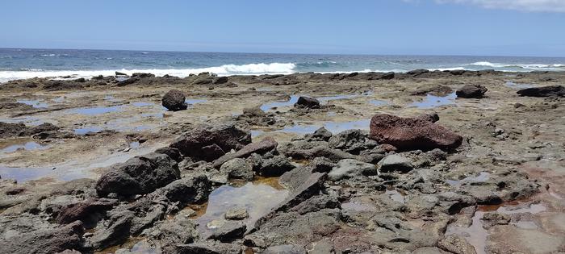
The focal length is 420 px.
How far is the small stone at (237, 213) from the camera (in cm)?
585.0
